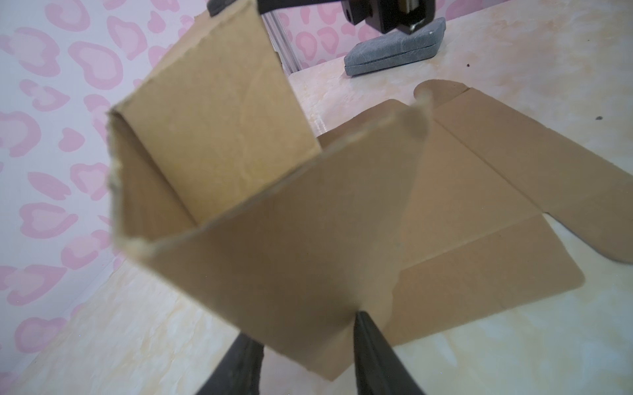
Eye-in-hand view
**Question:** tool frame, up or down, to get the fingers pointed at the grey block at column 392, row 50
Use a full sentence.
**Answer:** In the gripper's frame, the vertical direction toward the grey block at column 392, row 50 is up.

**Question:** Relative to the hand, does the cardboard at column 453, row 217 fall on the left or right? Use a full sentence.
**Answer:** The side of the gripper that the cardboard at column 453, row 217 is on is the right.

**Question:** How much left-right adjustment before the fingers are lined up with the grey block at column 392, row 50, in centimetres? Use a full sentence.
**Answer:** The sideways correction needed to align the end effector with the grey block at column 392, row 50 is 14.5 centimetres right.

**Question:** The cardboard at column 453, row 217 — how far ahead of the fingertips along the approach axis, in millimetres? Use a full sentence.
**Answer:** Ignoring sideways offset, the cardboard at column 453, row 217 is ahead of the fingertips along the approach axis by 87 millimetres.

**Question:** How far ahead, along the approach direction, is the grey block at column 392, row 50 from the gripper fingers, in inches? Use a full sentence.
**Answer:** Projected onto the approach axis, the distance from the fingertips to the grey block at column 392, row 50 comes to 14.4 inches.

